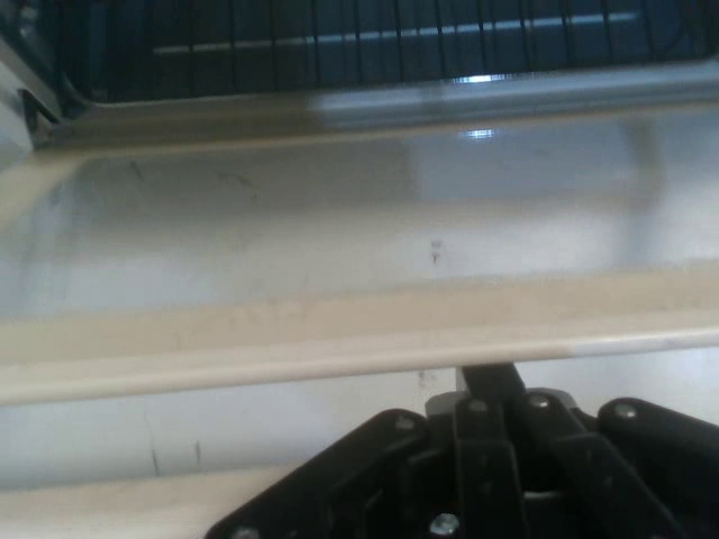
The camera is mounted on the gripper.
depth reading for pixel (x=28, y=432) (centimetres): 37.3
depth reading for pixel (x=272, y=405) (centimetres): 37.9
depth reading for pixel (x=2, y=490) (centimetres): 36.7
depth reading for pixel (x=606, y=258) (centimetres): 39.9
depth reading for pixel (x=193, y=65) (centimetres): 40.9
depth reading for pixel (x=424, y=144) (centimetres): 41.7
Euclidean distance pixel (x=5, y=462) to pixel (x=272, y=405) (centimetres): 14.5
lens-to-pixel (x=5, y=462) distance (centimetres): 36.9
